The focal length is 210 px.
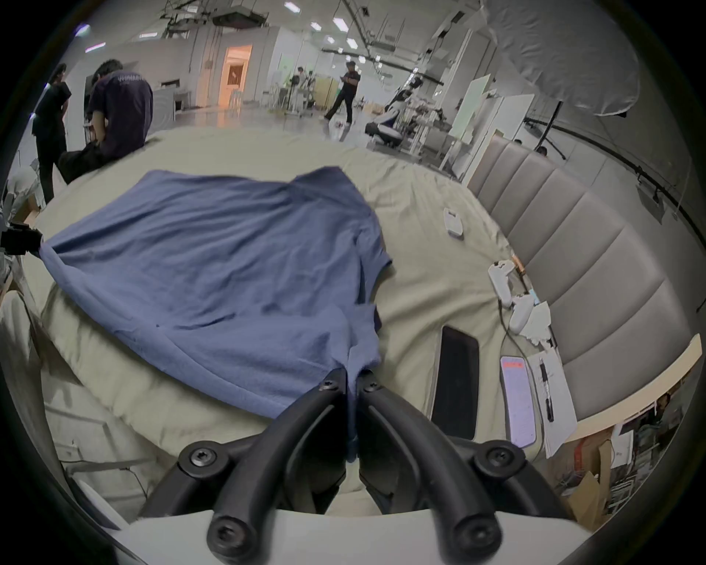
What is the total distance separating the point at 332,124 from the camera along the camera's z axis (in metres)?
3.768

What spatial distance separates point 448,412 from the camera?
0.203m

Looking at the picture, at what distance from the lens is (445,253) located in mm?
428

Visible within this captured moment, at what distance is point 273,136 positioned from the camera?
72.8 centimetres

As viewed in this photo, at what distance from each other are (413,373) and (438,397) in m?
0.044

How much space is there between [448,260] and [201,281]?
44.7 centimetres

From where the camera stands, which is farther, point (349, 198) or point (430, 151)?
point (430, 151)

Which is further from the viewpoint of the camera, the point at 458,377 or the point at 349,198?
the point at 349,198

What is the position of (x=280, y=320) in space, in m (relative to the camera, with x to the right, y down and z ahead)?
(-0.082, 0.042, 0.222)

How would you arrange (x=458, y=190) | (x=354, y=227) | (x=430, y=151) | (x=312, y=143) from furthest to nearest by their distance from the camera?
1. (x=430, y=151)
2. (x=458, y=190)
3. (x=312, y=143)
4. (x=354, y=227)

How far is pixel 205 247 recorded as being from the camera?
0.267 m

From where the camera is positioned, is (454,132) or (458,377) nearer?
(458,377)

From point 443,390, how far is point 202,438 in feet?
0.887

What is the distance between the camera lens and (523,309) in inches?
13.62

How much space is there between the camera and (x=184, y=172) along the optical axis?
39.3cm

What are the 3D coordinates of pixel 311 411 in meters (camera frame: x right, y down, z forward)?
(-0.016, 0.048, 0.068)

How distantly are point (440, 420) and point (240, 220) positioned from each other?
0.423 meters

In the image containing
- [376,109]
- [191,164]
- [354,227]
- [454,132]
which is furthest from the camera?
[376,109]

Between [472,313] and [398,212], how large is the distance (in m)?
0.294

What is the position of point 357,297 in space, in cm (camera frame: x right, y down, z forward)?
(0.6, 1.9, 27.6)

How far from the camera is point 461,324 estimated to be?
1.004 feet

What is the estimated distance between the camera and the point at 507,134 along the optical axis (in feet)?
5.382

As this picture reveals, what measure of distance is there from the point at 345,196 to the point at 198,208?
0.309 metres
